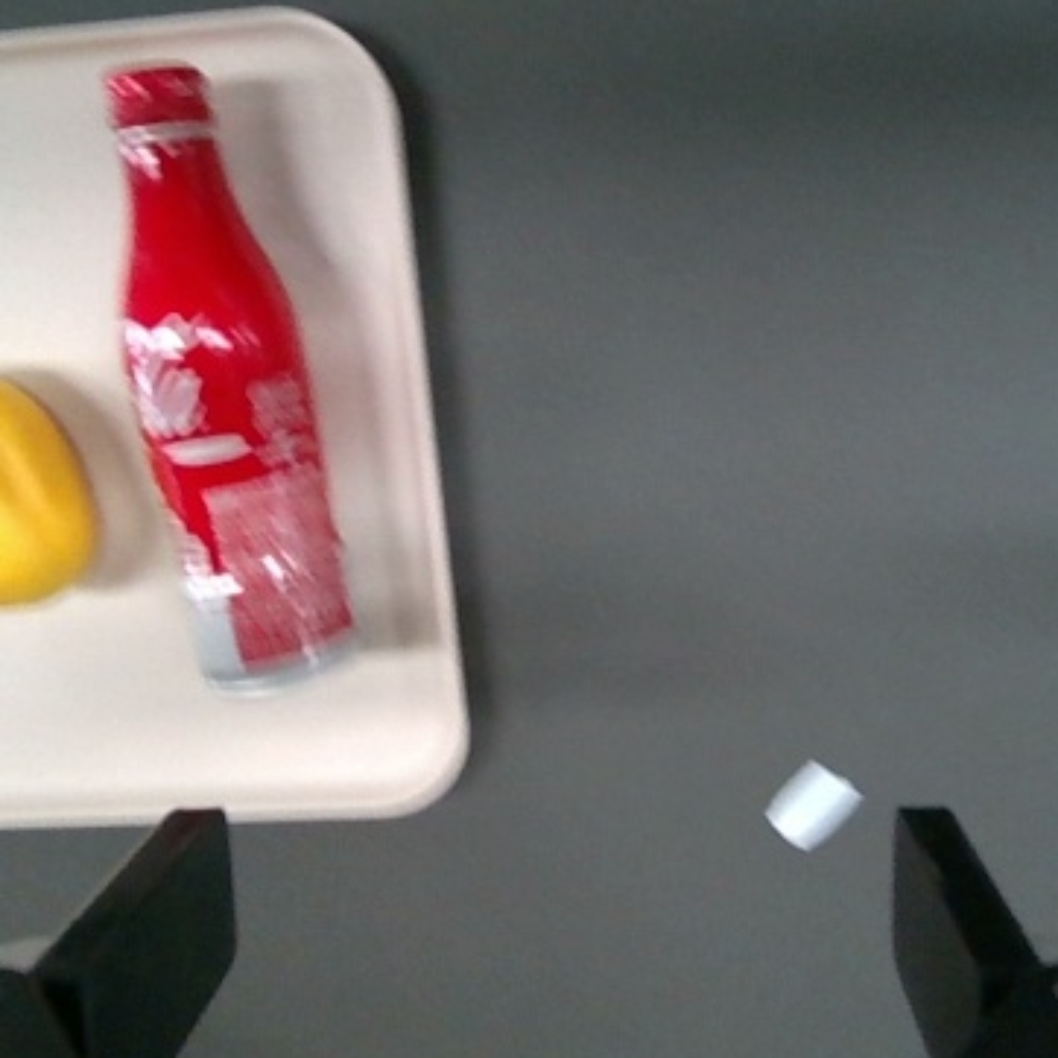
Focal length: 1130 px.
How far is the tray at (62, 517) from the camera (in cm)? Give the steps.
True size ≈ 27.7 cm
Edge pixels: (47, 31), (73, 826)
Apparent size = sqrt((73 - 47)^2 + (826 - 31)^2) = 795 px
Depth = focal length * true size / apparent size = 1130 * 27.7 / 795 = 39.4 cm
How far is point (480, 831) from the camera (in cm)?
40.4
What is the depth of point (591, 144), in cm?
35.2
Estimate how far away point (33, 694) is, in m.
0.401
